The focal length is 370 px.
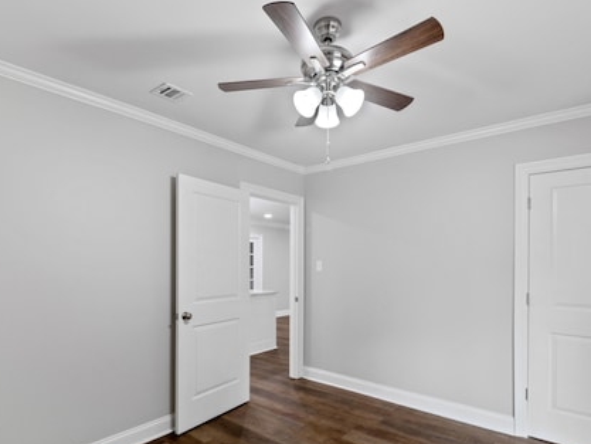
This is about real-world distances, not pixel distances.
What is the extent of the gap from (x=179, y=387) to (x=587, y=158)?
3.44m

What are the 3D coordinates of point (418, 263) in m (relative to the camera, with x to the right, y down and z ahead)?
(1.14, 0.39, 3.39)

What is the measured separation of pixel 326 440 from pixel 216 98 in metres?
2.61

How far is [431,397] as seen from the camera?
320 centimetres

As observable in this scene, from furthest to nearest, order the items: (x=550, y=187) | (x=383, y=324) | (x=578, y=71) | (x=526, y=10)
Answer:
(x=383, y=324) → (x=550, y=187) → (x=578, y=71) → (x=526, y=10)

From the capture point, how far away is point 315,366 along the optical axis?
404cm

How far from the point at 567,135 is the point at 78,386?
3.84m

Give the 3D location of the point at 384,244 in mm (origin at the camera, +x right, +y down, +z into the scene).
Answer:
(881, 233, 3628)

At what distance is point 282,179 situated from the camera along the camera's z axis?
4.08m

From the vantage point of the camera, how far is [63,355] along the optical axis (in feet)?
7.49

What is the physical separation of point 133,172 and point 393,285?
2488 millimetres

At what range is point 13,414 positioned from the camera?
6.74 ft

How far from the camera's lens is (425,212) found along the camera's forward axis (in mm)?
3383

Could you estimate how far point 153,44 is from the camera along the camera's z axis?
1976 mm

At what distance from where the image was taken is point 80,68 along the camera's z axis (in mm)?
2214

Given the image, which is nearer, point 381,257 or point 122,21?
point 122,21

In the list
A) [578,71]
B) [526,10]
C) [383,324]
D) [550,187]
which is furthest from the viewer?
[383,324]

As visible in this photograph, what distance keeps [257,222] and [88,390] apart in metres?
6.56

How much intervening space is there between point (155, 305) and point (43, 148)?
130cm

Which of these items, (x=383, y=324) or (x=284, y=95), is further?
(x=383, y=324)

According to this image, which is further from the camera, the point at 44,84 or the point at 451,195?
the point at 451,195

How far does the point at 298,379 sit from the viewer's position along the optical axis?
407 centimetres

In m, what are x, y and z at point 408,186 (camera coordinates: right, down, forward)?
(1.07, -0.33, 3.51)
